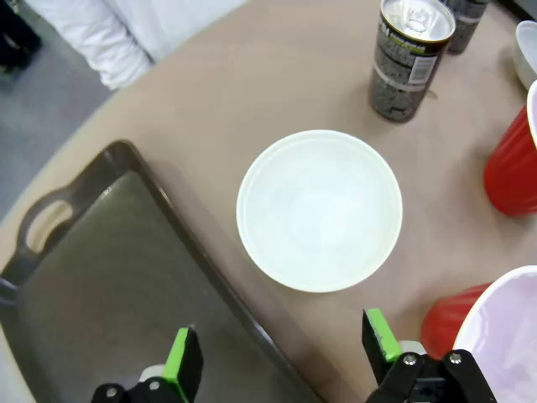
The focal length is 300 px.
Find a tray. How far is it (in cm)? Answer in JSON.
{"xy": [96, 306], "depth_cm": 25.6}
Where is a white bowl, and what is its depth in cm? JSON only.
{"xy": [320, 206], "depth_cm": 23.8}
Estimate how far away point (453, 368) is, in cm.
7.8
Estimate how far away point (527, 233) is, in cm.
21.0
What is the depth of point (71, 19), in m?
0.339
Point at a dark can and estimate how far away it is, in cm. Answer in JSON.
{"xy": [416, 28], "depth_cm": 14.7}
